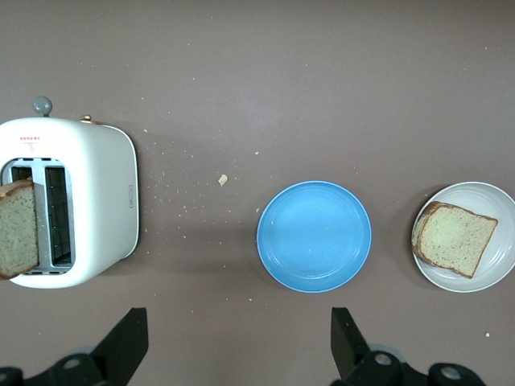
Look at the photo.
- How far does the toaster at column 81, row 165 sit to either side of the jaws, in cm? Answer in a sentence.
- Compared with the fingertips, the toaster at column 81, row 165 sits off to the side by 21.3 cm left.
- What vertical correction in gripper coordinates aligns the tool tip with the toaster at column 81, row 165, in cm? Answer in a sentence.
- The TCP, moving up or down in the gripper's frame to center on the toaster at column 81, row 165, needs to go 8.1 cm up.
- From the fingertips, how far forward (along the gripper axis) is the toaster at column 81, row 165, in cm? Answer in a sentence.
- In the pointing direction, the distance still to close between the jaws and the toaster at column 81, row 165 is 23.0 cm.
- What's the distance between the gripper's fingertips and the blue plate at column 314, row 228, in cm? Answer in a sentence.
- The blue plate at column 314, row 228 lies roughly 40.3 cm from the fingertips.
